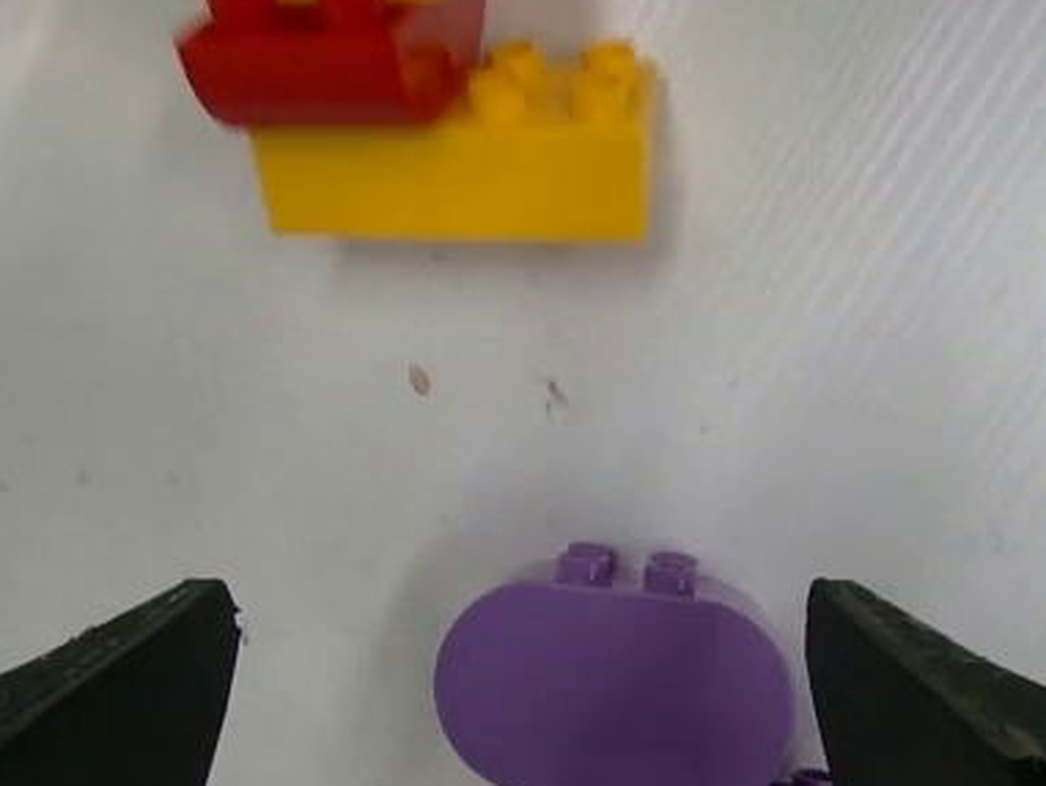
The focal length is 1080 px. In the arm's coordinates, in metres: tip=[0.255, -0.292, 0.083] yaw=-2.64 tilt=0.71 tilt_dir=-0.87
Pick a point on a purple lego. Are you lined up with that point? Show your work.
Purple lego: at (605, 688)
Spot straight below the gripper: (584, 498)
Gap right in the image: about 0.009 m
Gap up in the image: about -0.025 m
Image right, in the arm's axes = (cos(yaw), sin(yaw)) = (cos(-2.64), sin(-2.64)) = (-0.877, -0.481)
Image up, in the arm's axes = (-sin(yaw), cos(yaw)) = (0.481, -0.877)
Move = gap right * image right + gap up * image up = 0.009 * (-0.877, -0.481) + (-0.025) * (0.481, -0.877) = (-0.020, 0.018) m
Goal = tip + move = (0.255, -0.292) + (-0.020, 0.018) = (0.235, -0.274) m
Distance to move = sqrt((-0.020)^2 + 0.018^2) = 0.027 m
Lined up (within 0.02 m)? 0.027 >= 0.02, so no
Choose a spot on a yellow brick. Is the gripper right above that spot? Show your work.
Yellow brick: at (536, 155)
Spot straight below the gripper: (584, 498)
Gap right in the image: about -0.003 m
Gap up in the image: about 0.063 m
Image right, in the arm's axes = (cos(yaw), sin(yaw)) = (cos(-2.64), sin(-2.64)) = (-0.877, -0.481)
Image up, in the arm's axes = (-sin(yaw), cos(yaw)) = (0.481, -0.877)
Move = gap right * image right + gap up * image up = -0.003 * (-0.877, -0.481) + 0.063 * (0.481, -0.877) = (0.033, -0.054) m
Goal = tip + move = (0.255, -0.292) + (0.033, -0.054) = (0.288, -0.346) m
Distance to move = sqrt(0.033^2 + (-0.054)^2) = 0.063 m
Lined up (within 0.02 m)? 0.063 >= 0.02, so no
